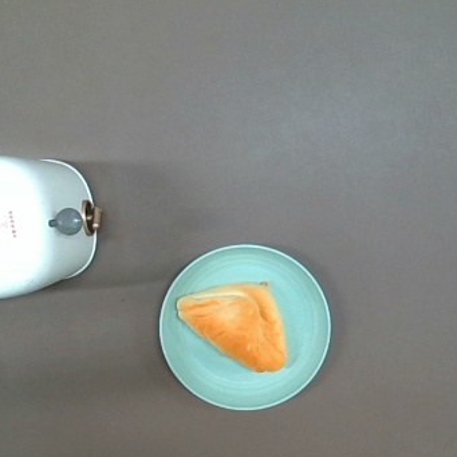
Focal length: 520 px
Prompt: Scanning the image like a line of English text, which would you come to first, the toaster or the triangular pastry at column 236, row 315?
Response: the toaster

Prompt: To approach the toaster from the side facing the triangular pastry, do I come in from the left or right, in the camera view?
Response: right

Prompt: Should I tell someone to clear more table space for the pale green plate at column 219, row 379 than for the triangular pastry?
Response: yes

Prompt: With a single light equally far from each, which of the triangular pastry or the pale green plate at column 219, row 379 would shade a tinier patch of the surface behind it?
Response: the triangular pastry

